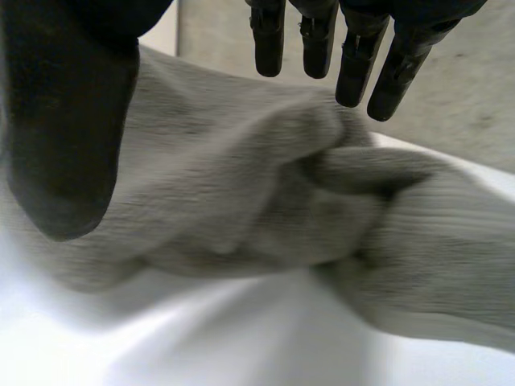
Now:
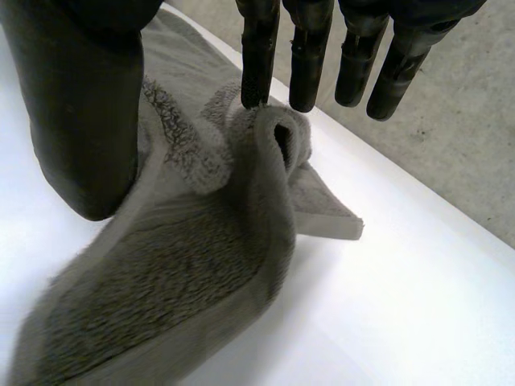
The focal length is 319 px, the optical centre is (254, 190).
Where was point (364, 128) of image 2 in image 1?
[415, 131]
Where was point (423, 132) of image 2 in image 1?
[485, 117]
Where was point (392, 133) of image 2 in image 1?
[449, 129]
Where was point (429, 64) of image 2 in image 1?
[468, 48]
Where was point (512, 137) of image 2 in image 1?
out of view
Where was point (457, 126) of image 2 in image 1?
out of view
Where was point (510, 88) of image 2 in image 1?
out of view
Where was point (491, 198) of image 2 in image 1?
out of view
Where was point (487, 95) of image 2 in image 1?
out of view
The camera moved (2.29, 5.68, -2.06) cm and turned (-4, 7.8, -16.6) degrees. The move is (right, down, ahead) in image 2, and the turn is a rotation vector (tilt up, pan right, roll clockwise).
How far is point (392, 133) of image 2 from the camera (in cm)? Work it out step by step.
Same point in image 1: (449, 129)
Lens distortion: small
Without the rotation = (449, 129) rotated by (4, -7.8, 16.6) degrees = (407, 160)
Disparity in y = 160 - 133 = 27 px
Pixels from centre = 160 - 190 = -30 px
Depth = (focal length * move down - pixels from centre * move ahead) / disparity = (319 * 5.68 - (-30) * (-2.06)) / 27 = (1811.92 - 61.8) / 27 = 1750.12 / 27 = 64.8 cm
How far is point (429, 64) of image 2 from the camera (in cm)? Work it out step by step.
Same point in image 1: (468, 48)
Lens distortion: small
Without the rotation = (468, 48) rotated by (4, -7.8, 16.6) degrees = (447, 92)
Disparity in y = 92 - 64 = 28 px
Pixels from centre = 92 - 190 = -98 px
Depth = (focal length * move down - pixels from centre * move ahead) / disparity = (319 * 5.68 - (-98) * (-2.06)) / 28 = (1811.92 - 201.88) / 28 = 1610.04 / 28 = 57.5 cm
